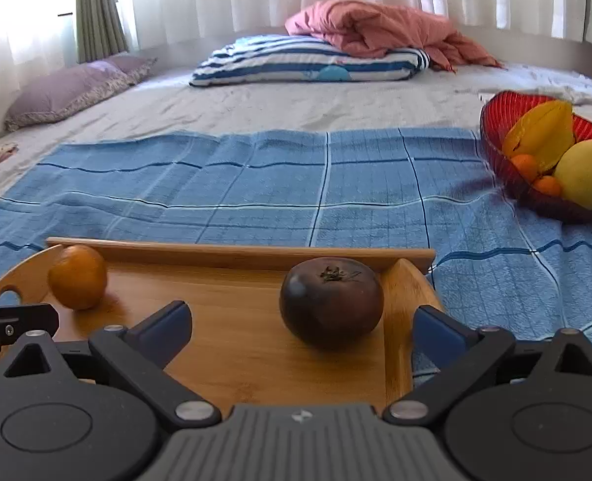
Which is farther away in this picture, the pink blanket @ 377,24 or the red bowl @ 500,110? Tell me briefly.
It would be the pink blanket.

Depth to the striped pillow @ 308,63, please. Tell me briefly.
Close to 0.927 m.

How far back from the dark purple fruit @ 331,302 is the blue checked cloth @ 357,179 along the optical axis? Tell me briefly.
That's about 0.213 m.

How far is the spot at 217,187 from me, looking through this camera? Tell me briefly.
0.428 m, roughly.

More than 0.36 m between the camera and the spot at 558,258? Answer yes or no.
No

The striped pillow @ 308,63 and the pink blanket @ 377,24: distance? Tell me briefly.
roughly 0.226 m

